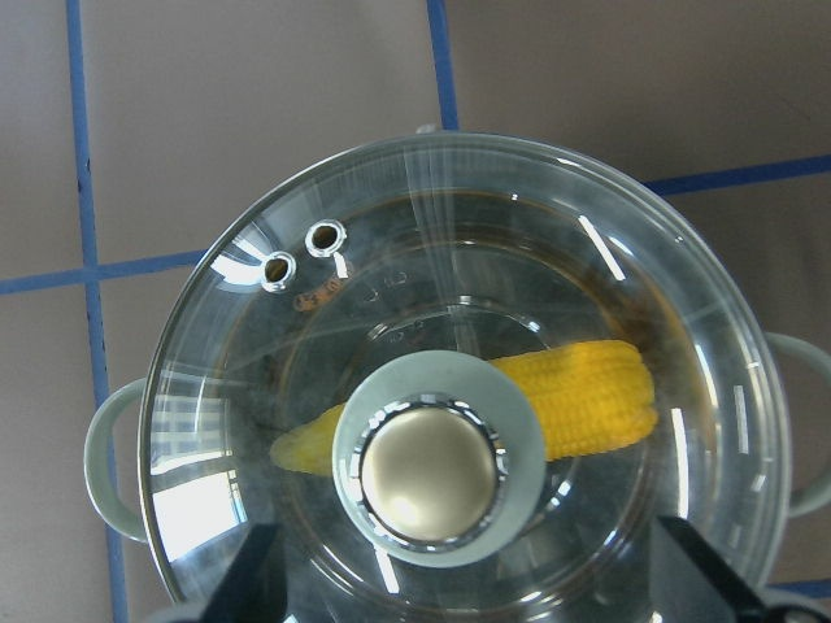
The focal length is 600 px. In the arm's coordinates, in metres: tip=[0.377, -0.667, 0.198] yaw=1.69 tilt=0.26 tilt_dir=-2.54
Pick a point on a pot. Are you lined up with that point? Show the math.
Pot: at (439, 227)
Spot straight below the gripper: (464, 529)
Error right in the image ≈ -0.012 m
Error up in the image ≈ 0.108 m
Image right, in the arm's axes = (cos(yaw), sin(yaw)) = (cos(1.69), sin(1.69)) = (-0.119, 0.993)
Image up, in the arm's axes = (-sin(yaw), cos(yaw)) = (-0.993, -0.119)
Move = error right · image right + error up · image up = -0.012 · (-0.119, 0.993) + 0.108 · (-0.993, -0.119) = (-0.106, -0.025) m
Target = tip + move = (0.377, -0.667) + (-0.106, -0.025) = (0.271, -0.692) m
Length of the move = √((-0.106)² + (-0.025)²) = 0.109 m
Lined up (within 0.02 m)? 0.109 ≥ 0.02, so no
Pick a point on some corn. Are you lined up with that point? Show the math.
Corn: at (590, 392)
Spot straight below the gripper: (464, 529)
Error right in the image ≈ 0.049 m
Error up in the image ≈ 0.035 m
Image right, in the arm's axes = (cos(yaw), sin(yaw)) = (cos(1.69), sin(1.69)) = (-0.119, 0.993)
Image up, in the arm's axes = (-sin(yaw), cos(yaw)) = (-0.993, -0.119)
Move = error right · image right + error up · image up = 0.049 · (-0.119, 0.993) + 0.035 · (-0.993, -0.119) = (-0.041, 0.044) m
Target = tip + move = (0.377, -0.667) + (-0.041, 0.044) = (0.336, -0.623) m
Length of the move = √((-0.041)² + 0.044²) = 0.060 m
Lined up (within 0.02 m)? 0.060 ≥ 0.02, so no
